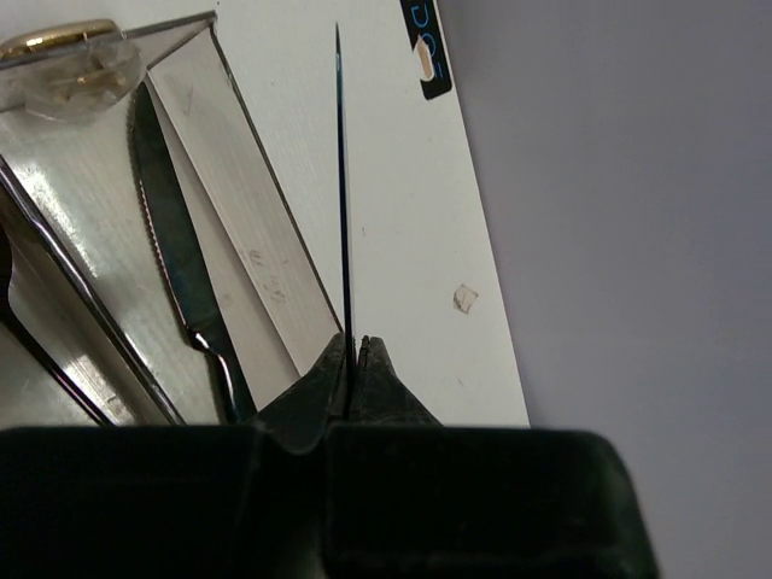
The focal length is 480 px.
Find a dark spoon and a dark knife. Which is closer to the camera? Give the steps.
Dark spoon: pixel (25, 340), depth ~ 18.1 cm
Dark knife: pixel (173, 232), depth ~ 21.5 cm
Depths: 18.1 < 21.5
Answer: dark spoon
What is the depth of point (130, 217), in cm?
20.3
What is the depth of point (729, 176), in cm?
27.5
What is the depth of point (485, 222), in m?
0.400
